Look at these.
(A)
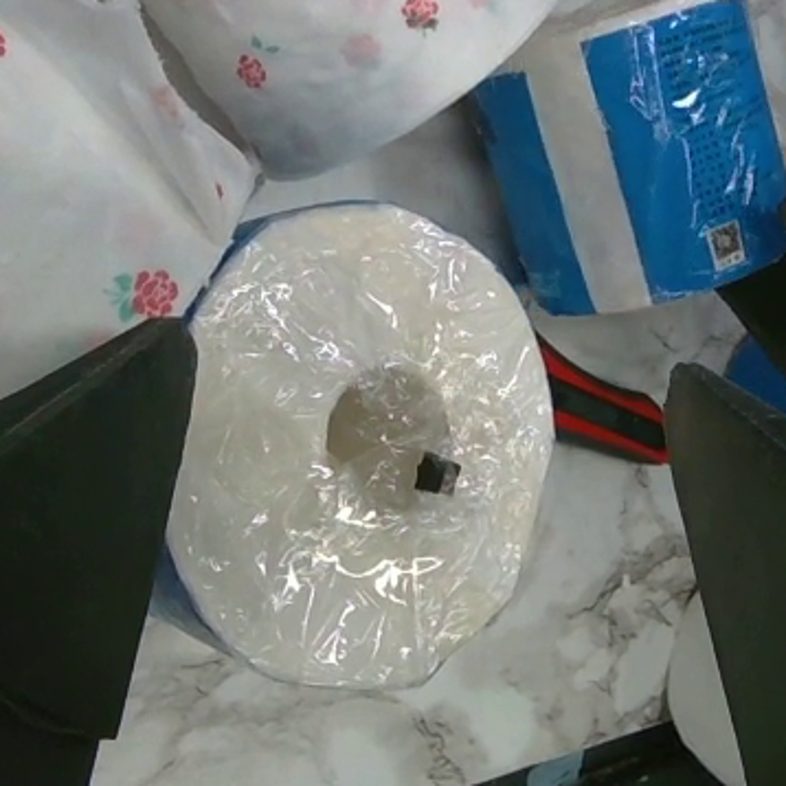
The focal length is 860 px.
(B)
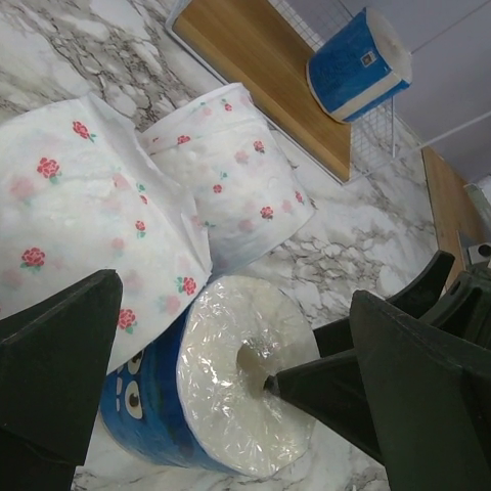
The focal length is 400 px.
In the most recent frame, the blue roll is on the right.
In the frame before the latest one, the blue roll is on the right.
